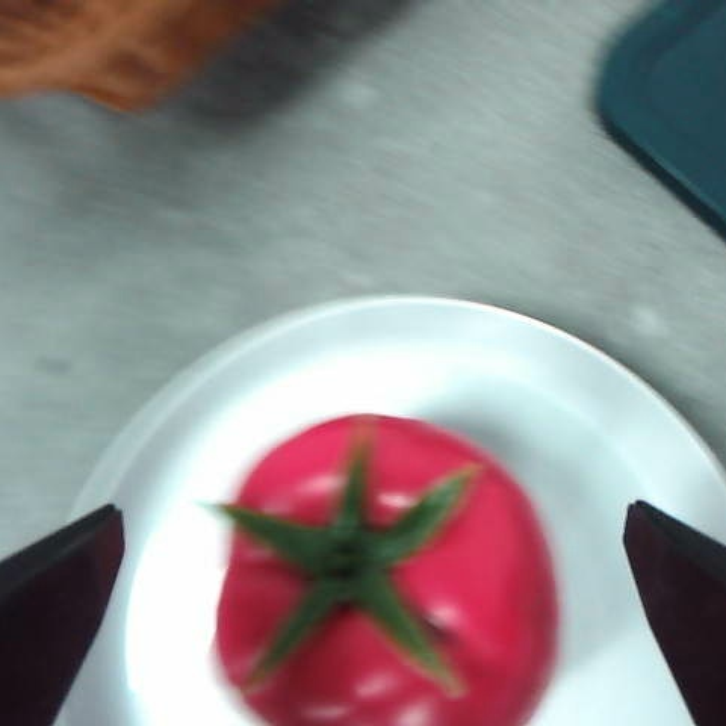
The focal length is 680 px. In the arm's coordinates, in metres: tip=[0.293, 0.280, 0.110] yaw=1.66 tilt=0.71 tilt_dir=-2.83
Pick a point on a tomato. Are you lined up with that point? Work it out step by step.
Tomato: pixel (384, 575)
Going straight down, the gripper lands at: (387, 529)
Offset right in the picture ≈ -0.001 m
Offset up in the picture ≈ -0.008 m
Picture right, in the arm's axes = (cos(yaw), sin(yaw)) = (cos(1.66), sin(1.66)) = (-0.089, 0.996)
Picture up, in the arm's axes = (-sin(yaw), cos(yaw)) = (-0.996, -0.089)
Move = offset right × picture right + offset up × picture up = -0.001 × (-0.089, 0.996) + (-0.008) × (-0.996, -0.089) = (0.008, 0.000) m
Target = tip + move = (0.293, 0.280) + (0.008, 0.000) = (0.301, 0.280) m
Distance to move = √(0.008² + 0.000²) = 0.008 m
Lined up (within 0.02 m)? 0.008 < 0.02, so yes
